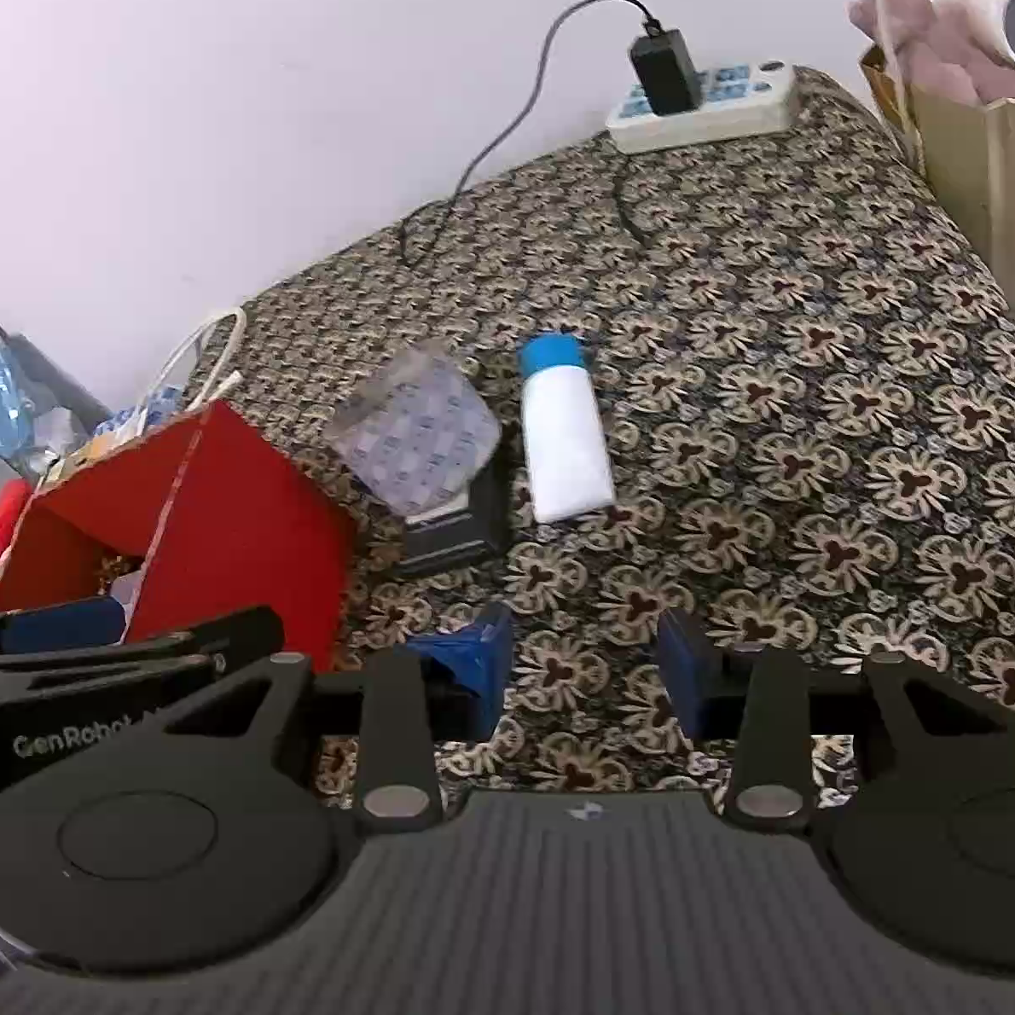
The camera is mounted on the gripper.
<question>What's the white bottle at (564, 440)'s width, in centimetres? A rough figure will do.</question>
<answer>4 centimetres</answer>
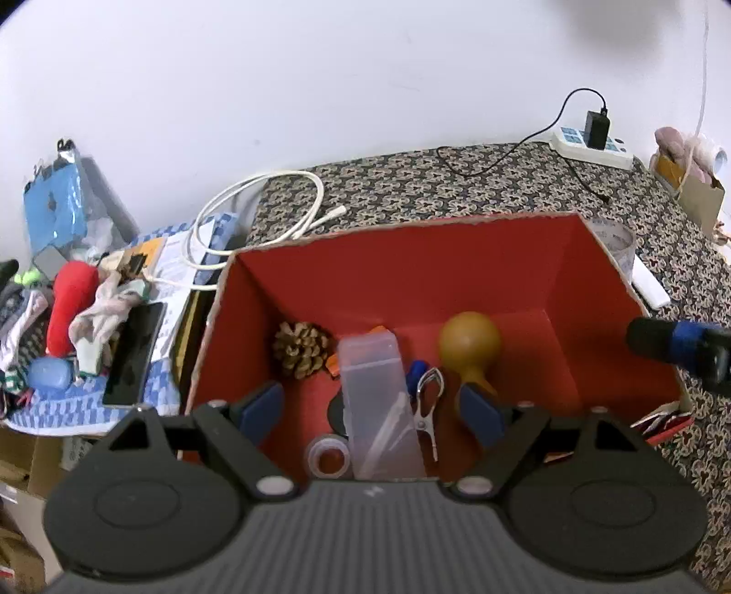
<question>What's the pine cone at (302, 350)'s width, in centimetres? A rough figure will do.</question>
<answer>5 centimetres</answer>
